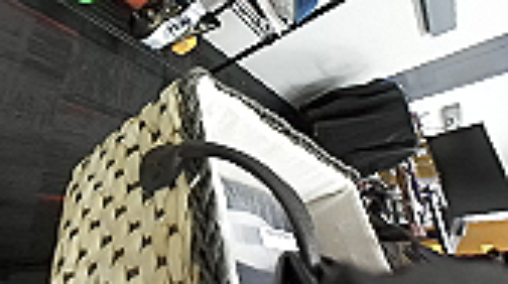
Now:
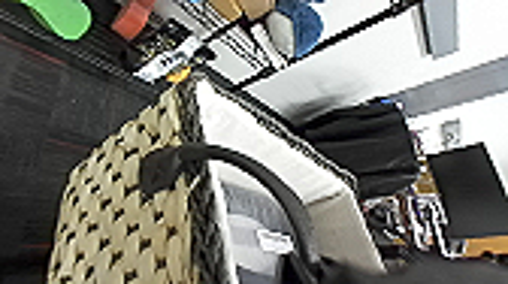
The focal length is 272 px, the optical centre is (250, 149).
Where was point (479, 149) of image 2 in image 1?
[478, 131]
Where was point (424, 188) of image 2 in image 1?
[424, 171]
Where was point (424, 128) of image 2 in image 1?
[425, 113]
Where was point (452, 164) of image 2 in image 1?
[451, 145]
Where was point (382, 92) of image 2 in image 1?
[381, 73]
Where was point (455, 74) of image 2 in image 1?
[453, 53]
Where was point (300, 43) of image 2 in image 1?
[300, 5]
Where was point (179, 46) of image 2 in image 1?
[186, 11]
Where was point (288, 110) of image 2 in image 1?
[290, 92]
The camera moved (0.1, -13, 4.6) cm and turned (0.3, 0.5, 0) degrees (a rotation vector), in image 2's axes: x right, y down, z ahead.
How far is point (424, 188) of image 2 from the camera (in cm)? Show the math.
Same point in image 1: (424, 171)
Lens distortion: small
With the camera's turn undone = (424, 171) rotated by (-0.3, -0.5, 0) degrees = (421, 172)
Disparity in y = 172 − 188 = -16 px
Pixels from centre = 172 − 149 = 23 px
Depth = (focal length × move down − pixels from centre × move ahead) / disparity = (272 × (-13) − 23 × 4.6) / (-16) = (-3536 − 105.8) / (-16) = -3641.8 / (-16) = 227.6 cm
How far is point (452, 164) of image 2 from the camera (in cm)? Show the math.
Same point in image 1: (451, 145)
Lens distortion: small
With the camera's turn undone = (451, 145) rotated by (-0.3, -0.5, 0) degrees = (447, 146)
Disparity in y = 146 − 164 = -18 px
Pixels from centre = 146 − 149 = -3 px
Depth = (focal length × move down − pixels from centre × move ahead) / disparity = (272 × (-13) − (-3) × 4.6) / (-18) = (-3536 − (-13.8)) / (-18) = -3522.2 / (-18) = 195.7 cm
